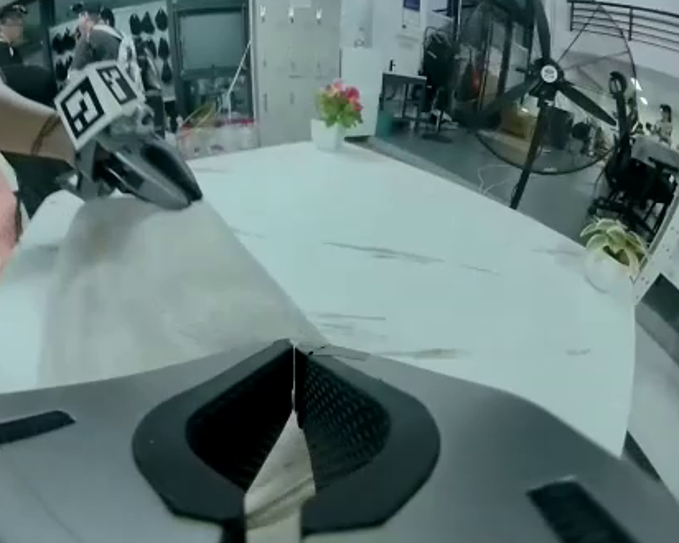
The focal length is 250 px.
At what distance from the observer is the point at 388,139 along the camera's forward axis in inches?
106.42

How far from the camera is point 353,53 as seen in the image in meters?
2.080

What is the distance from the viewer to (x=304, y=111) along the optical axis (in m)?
2.317

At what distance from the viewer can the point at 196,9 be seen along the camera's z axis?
1.557 m

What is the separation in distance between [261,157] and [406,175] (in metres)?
0.298

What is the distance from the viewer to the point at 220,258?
0.217 metres

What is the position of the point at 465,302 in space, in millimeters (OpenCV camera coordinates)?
(112, 30, 221)

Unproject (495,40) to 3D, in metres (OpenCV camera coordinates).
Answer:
(3.174, -4.032, 3.162)

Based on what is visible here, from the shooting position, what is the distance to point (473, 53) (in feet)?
10.256

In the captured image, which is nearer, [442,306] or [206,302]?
[206,302]

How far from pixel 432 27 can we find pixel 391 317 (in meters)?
4.536

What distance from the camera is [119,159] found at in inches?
7.21

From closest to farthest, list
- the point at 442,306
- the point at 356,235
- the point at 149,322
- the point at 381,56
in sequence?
1. the point at 149,322
2. the point at 442,306
3. the point at 356,235
4. the point at 381,56

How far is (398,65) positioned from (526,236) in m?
3.610

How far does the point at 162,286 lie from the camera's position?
0.597 ft

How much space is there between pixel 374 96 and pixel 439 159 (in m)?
1.106

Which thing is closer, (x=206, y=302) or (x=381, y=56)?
(x=206, y=302)

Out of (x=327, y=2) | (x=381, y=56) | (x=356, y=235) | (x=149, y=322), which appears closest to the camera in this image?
(x=149, y=322)

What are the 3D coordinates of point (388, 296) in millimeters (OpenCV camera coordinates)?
(42, 22, 219)

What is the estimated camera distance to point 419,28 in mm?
2432

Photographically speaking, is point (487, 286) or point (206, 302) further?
point (487, 286)

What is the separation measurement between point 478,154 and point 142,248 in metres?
3.290

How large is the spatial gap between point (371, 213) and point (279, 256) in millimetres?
145
